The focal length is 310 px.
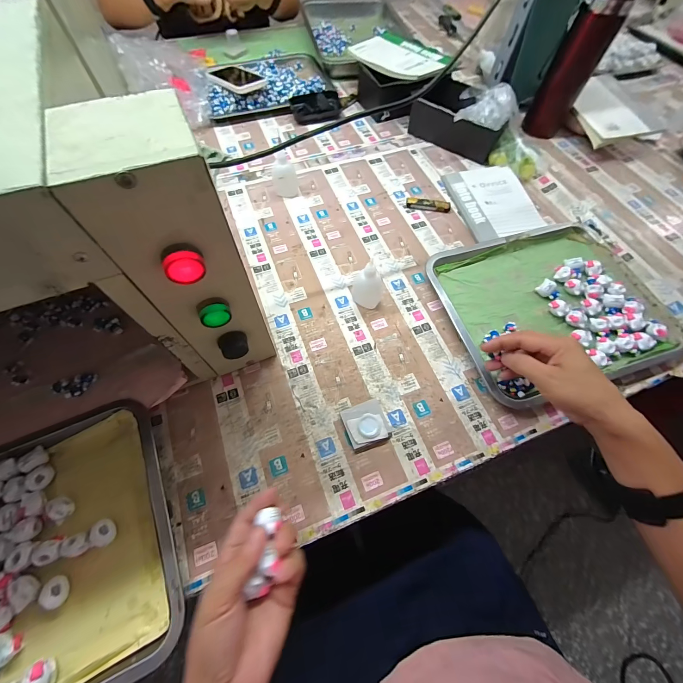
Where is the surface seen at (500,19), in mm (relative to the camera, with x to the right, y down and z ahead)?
(355, -716, 683)

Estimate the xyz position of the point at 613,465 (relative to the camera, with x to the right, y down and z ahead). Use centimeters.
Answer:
(27.4, 12.5, 30.9)

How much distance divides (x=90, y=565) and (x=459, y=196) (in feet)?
2.439

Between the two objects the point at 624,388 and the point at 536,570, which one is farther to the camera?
the point at 536,570

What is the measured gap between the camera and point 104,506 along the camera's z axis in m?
0.338

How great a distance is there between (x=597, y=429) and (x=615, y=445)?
1.9cm

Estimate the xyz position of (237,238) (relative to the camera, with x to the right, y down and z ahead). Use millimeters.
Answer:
(-175, -174, 518)

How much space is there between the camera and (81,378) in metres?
0.387

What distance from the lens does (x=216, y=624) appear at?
0.726 feet

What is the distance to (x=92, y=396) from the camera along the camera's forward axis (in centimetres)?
37.9

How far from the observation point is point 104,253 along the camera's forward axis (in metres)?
0.205

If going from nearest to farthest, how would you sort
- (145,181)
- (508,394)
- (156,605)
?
(145,181)
(156,605)
(508,394)

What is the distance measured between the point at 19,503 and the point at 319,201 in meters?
0.579

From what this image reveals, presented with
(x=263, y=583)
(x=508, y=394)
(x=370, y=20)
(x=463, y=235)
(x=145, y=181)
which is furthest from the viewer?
(x=370, y=20)

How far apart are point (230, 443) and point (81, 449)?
171mm

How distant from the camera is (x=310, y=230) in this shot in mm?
533

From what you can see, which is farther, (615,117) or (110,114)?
(615,117)

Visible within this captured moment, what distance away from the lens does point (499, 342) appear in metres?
0.356

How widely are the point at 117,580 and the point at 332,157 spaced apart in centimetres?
72.2

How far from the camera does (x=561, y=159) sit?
1.953 ft

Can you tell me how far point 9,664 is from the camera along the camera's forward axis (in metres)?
0.283

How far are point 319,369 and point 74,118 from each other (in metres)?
0.319
